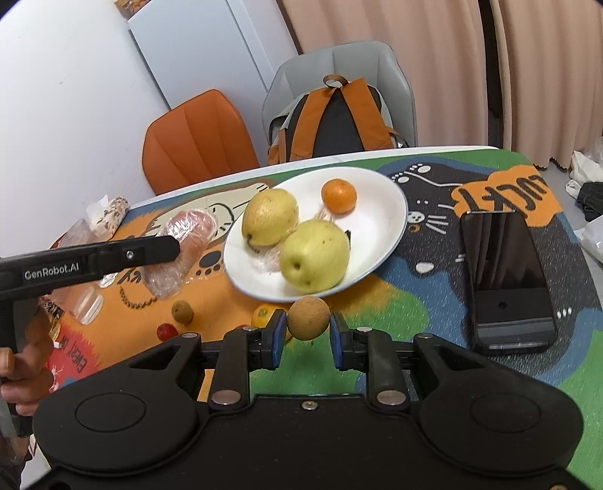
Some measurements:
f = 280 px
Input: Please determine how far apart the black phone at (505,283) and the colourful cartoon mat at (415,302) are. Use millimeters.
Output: 86 millimeters
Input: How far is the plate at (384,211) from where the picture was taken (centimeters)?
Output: 29.7 centimeters
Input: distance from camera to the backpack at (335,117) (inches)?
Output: 26.1 inches
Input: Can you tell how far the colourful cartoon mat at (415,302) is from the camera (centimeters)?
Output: 23.5 centimeters
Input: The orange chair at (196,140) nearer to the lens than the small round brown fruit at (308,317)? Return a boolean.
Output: false
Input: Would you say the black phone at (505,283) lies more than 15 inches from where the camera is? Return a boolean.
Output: false
